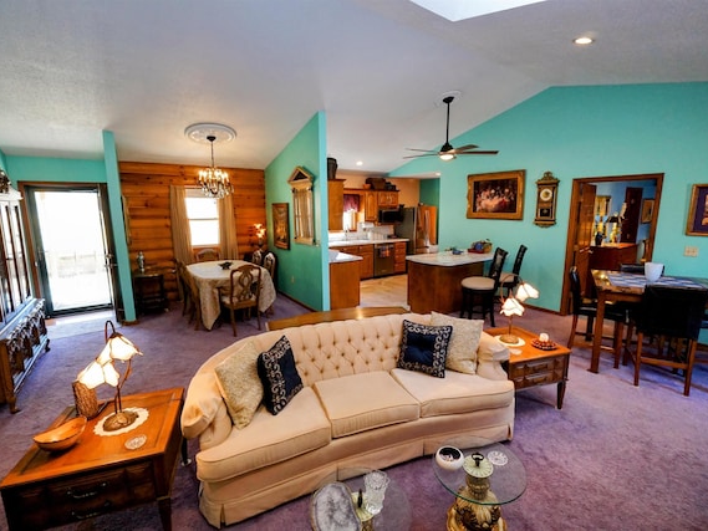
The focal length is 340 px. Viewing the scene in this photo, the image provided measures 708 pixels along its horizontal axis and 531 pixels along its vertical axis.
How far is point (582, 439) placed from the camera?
2.51m

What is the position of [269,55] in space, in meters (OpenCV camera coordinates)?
(-0.84, -2.09, 3.37)

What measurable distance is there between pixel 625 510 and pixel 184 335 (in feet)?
16.0

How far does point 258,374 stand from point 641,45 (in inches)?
165

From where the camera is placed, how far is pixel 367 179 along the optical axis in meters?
8.41

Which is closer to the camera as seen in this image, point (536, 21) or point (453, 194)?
point (536, 21)

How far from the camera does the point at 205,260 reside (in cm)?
654

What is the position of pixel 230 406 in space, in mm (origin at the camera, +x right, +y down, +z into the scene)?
(-739, 847, 2048)

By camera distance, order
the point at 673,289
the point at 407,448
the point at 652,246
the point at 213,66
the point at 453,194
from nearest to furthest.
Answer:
the point at 407,448 < the point at 673,289 < the point at 213,66 < the point at 652,246 < the point at 453,194

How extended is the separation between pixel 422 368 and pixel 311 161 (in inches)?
138

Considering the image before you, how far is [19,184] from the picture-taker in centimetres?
520

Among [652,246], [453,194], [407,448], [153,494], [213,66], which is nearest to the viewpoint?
[153,494]

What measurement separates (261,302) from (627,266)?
197 inches

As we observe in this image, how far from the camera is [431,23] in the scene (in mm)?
2901

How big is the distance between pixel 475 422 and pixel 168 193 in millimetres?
6258

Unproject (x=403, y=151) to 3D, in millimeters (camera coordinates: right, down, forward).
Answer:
(1038, -2367, 6914)

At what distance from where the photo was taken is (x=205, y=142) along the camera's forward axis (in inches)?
210

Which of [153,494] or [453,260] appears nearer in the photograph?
[153,494]

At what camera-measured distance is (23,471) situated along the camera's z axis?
160cm

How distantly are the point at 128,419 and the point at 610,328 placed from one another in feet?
18.4

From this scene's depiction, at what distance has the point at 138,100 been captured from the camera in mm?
3995

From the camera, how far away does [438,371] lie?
101 inches

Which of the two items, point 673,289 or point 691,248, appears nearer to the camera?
point 673,289
